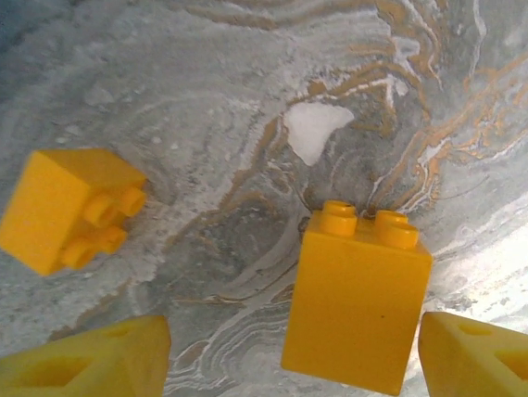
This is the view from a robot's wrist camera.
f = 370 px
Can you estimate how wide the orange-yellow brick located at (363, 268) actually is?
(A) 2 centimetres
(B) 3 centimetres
(B)
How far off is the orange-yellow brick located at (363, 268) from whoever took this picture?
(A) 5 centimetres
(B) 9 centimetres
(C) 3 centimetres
(B)
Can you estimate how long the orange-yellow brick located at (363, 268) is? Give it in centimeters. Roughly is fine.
5 centimetres.
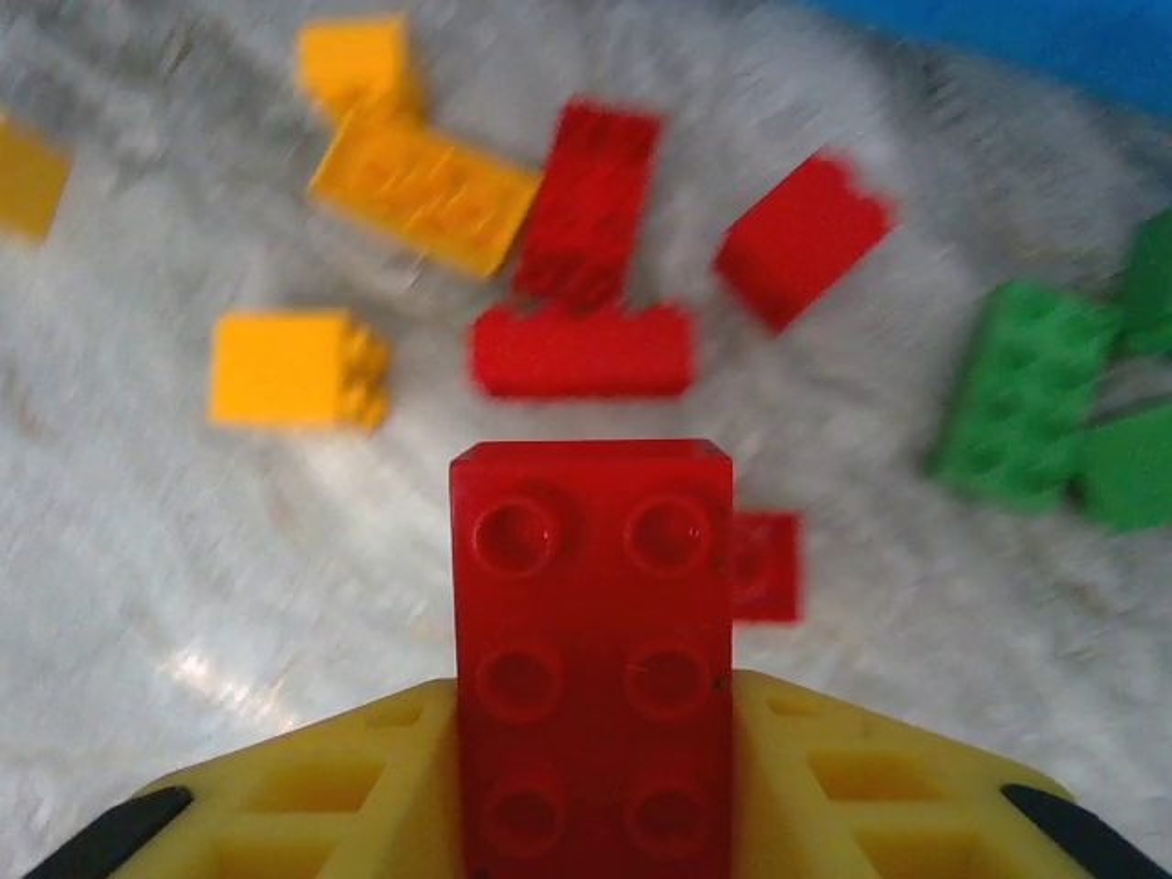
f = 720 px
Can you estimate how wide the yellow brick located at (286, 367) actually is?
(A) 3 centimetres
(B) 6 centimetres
(A)
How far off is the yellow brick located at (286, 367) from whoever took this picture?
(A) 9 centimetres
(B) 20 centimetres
(B)
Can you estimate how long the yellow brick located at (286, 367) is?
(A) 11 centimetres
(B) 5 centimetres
(B)
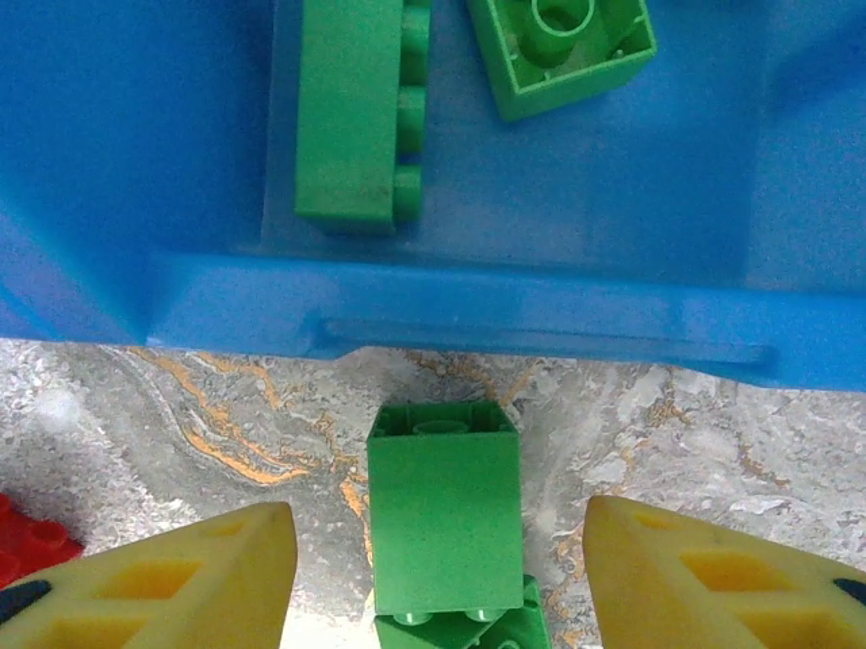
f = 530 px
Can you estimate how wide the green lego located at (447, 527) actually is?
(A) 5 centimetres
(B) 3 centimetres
(B)
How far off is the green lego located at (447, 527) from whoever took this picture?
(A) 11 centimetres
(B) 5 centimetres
(A)
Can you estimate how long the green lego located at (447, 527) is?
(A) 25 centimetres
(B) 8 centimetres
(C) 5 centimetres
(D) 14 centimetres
(C)
